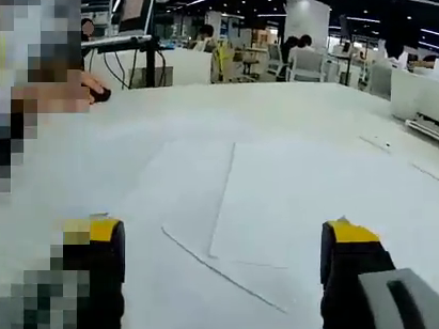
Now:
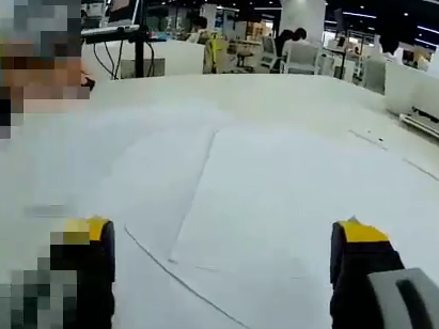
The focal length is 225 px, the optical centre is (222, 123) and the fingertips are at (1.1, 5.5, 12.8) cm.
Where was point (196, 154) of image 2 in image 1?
[213, 164]
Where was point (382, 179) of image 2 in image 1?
[390, 182]
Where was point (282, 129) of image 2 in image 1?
[296, 137]
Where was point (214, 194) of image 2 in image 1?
[239, 199]
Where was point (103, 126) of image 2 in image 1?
[123, 137]
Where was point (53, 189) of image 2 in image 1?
[86, 201]
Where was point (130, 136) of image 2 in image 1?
[148, 147]
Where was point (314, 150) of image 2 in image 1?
[326, 156]
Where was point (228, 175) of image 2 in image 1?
[249, 182]
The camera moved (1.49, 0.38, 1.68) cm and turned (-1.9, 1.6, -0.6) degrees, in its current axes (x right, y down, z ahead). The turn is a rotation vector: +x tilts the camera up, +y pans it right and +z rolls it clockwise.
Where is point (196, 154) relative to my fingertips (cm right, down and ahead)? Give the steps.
Same point in image 1: (213, 164)
Lens distortion: too large to triangulate
Estimated depth ≈ 25.0 cm
Right of the camera = (x - centre x) × depth / focal length = (196 - 222) × 25.0 / 225 = -2.9 cm
Down from the camera = (y - centre y) × depth / focal length = (154 - 123) × 25.0 / 225 = 3.4 cm
From the fingertips = (right, down, depth) - fingertips = (-2.9, 3.4, 25.0) - (1.1, 5.5, 12.8) = (-4.0, -2.1, 12.2) cm
Between the fingers? no
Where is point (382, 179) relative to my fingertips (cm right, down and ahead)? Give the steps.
Same point in image 1: (390, 182)
Lens distortion: too large to triangulate
Estimated depth ≈ 21.8 cm
Right of the camera ≈ 19.7 cm
Down from the camera ≈ 6.9 cm
From the fingertips = (right, down, depth) - fingertips = (19.7, 6.9, 21.8) - (1.1, 5.5, 12.8) = (18.6, 1.4, 9.0) cm
Between the fingers? no
